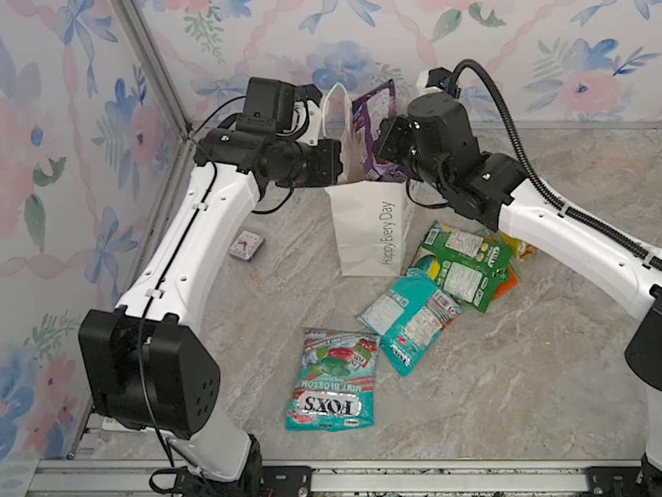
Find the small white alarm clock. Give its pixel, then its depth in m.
(248, 244), 0.998 m
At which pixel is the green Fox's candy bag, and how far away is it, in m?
(471, 265), 0.946 m
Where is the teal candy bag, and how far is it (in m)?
(414, 315), 0.895 m
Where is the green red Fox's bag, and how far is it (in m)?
(336, 388), 0.831 m
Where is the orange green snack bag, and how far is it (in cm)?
(512, 282), 95.3 cm
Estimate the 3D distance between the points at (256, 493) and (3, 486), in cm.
35.1
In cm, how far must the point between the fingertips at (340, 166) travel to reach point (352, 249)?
16.0
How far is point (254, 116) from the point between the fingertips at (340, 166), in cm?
22.6
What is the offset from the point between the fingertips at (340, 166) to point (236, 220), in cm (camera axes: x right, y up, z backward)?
-7.5, -6.3, 28.7
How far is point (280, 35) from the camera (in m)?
1.074
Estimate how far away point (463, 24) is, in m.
1.073
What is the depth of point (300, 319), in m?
0.929
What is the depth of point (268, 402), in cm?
84.3
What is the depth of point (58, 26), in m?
0.825
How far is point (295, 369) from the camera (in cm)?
86.6
